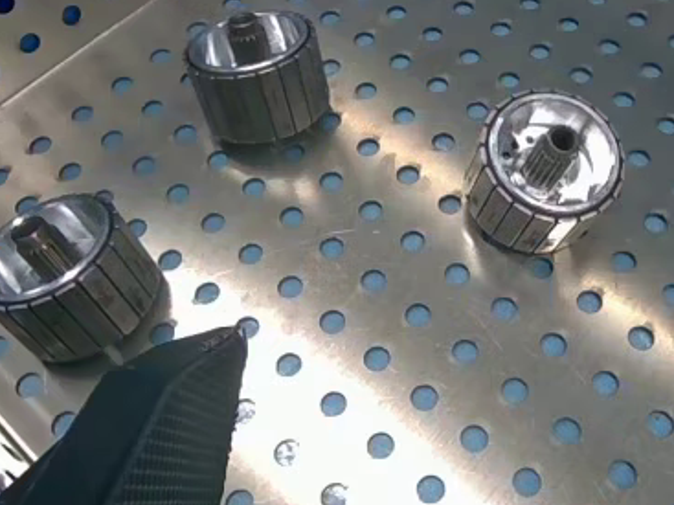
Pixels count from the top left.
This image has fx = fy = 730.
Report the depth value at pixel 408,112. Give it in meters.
0.23
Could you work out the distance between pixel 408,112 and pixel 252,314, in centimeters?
8
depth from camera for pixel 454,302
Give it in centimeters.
20
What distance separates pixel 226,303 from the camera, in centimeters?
20
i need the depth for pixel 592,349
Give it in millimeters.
184
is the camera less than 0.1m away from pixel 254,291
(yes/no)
no
